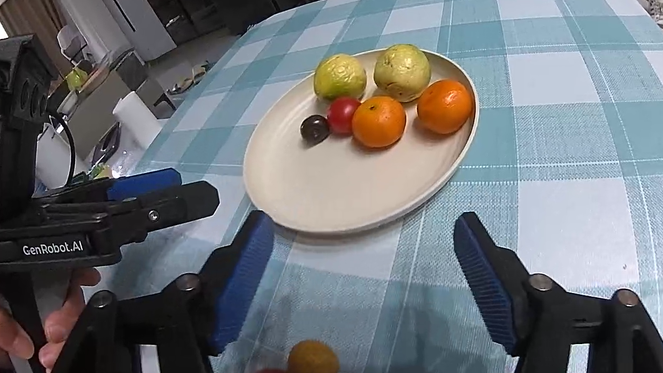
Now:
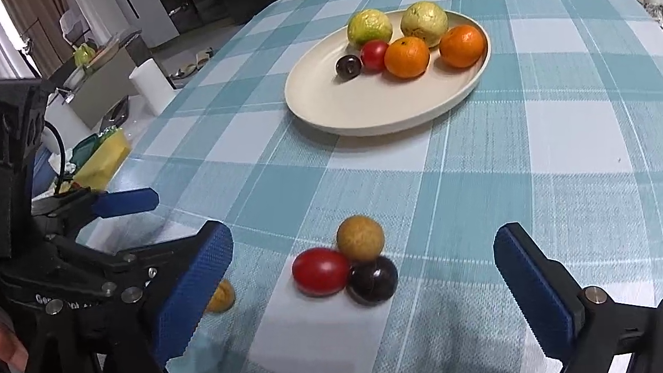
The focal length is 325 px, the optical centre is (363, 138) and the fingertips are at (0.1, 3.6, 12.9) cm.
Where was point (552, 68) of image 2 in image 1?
[555, 128]
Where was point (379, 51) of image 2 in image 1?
[347, 112]
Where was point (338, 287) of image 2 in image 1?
out of view
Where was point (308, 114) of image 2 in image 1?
[265, 198]
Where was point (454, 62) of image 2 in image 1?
[434, 128]
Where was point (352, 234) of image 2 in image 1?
[304, 361]
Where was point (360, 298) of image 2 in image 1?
out of view
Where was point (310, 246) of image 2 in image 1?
[267, 359]
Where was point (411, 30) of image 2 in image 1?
[385, 84]
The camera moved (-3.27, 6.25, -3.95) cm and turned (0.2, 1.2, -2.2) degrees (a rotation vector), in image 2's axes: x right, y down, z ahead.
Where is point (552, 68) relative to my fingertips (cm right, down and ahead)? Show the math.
Match in image 1: (555, 128)
Lens distortion: too large to triangulate
Depth ≈ 25.2 cm
Right of the camera ≈ 17.0 cm
Down from the camera ≈ -6.3 cm
From the fingertips = (right, down, depth) - fingertips = (17.0, -6.3, 25.2) - (0.1, 3.6, 12.9) = (16.9, -9.9, 12.3) cm
Would closing now pinch that exact spot? no
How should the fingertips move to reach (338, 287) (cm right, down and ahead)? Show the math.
Match in image 1: out of view, so can't triangulate
Depth ≈ 16.2 cm
Right of the camera ≈ -1.4 cm
Down from the camera ≈ 8.1 cm
From the fingertips = (right, down, depth) - fingertips = (-1.4, 8.1, 16.2) - (0.1, 3.6, 12.9) = (-1.5, 4.5, 3.3) cm
Would closing now pinch that exact spot? no
